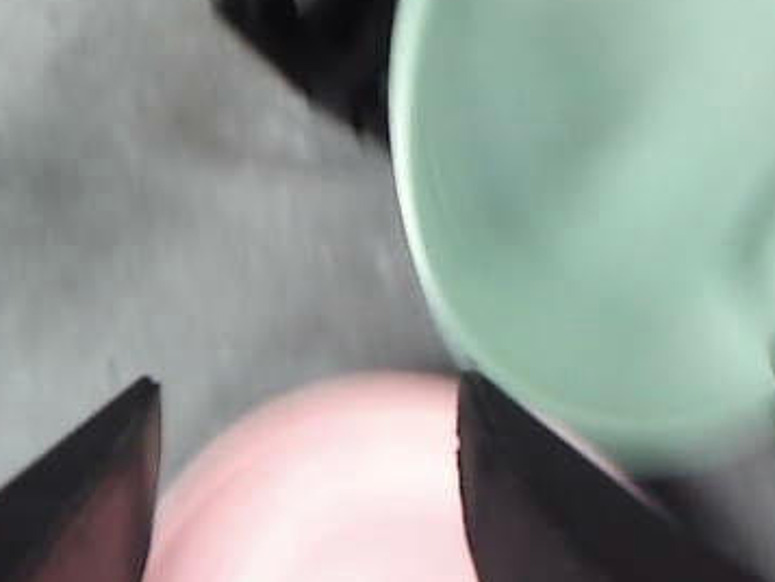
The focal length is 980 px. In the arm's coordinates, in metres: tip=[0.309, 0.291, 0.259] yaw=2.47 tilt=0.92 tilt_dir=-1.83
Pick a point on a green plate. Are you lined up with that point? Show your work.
Green plate: at (689, 29)
Going straight down, the gripper lands at: (632, 552)
Offset right in the picture ≈ 0.047 m
Offset up in the picture ≈ 0.128 m
Picture right, in the arm's axes = (cos(yaw), sin(yaw)) = (cos(2.47), sin(2.47)) = (-0.783, 0.622)
Picture up, in the arm's axes = (-sin(yaw), cos(yaw)) = (-0.622, -0.783)
Move = offset right × picture right + offset up × picture up = 0.047 × (-0.783, 0.622) + 0.128 × (-0.622, -0.783) = (-0.116, -0.071) m
Target = tip + move = (0.309, 0.291) + (-0.116, -0.071) = (0.193, 0.220) m
Distance to move = √((-0.116)² + (-0.071)²) = 0.136 m
Lined up (within 0.02 m)? 0.136 ≥ 0.02, so no
